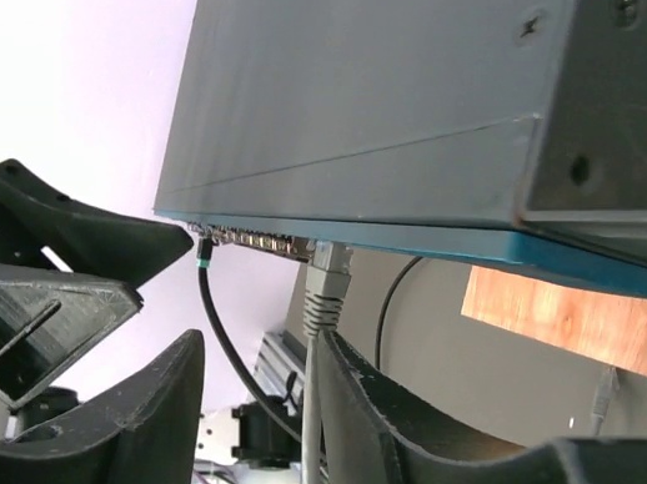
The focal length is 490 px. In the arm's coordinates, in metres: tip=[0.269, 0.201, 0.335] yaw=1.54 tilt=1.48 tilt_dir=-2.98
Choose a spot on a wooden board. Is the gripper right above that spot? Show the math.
Wooden board: at (625, 333)
Going straight down, the gripper lands at: (264, 336)
Gap right in the picture ≈ -0.055 m (measured in the arm's xy plane; from this camera angle, the point appears right of the landing spot)
Gap up in the picture ≈ 0.069 m
Picture right, in the arm's axes = (cos(yaw), sin(yaw)) = (cos(1.54), sin(1.54)) = (0.031, 1.000)
Picture up, in the arm's axes = (-sin(yaw), cos(yaw)) = (-1.000, 0.031)
Move = gap right × picture right + gap up × picture up = -0.055 × (0.031, 1.000) + 0.069 × (-1.000, 0.031) = (-0.071, -0.053) m
Target = tip + move = (0.269, 0.201) + (-0.071, -0.053) = (0.198, 0.148) m
Distance to move = √((-0.071)² + (-0.053)²) = 0.089 m
Lined up (within 0.02 m)? 0.089 ≥ 0.02, so no
